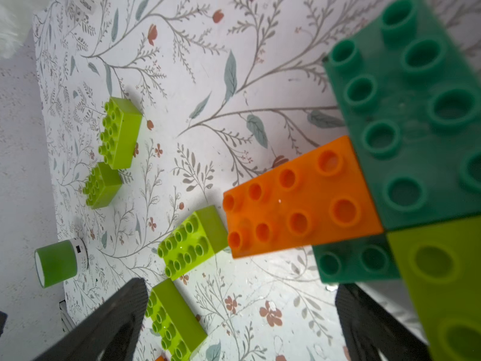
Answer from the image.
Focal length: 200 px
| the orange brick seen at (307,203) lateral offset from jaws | 2.3 cm to the right |
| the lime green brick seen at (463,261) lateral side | right |
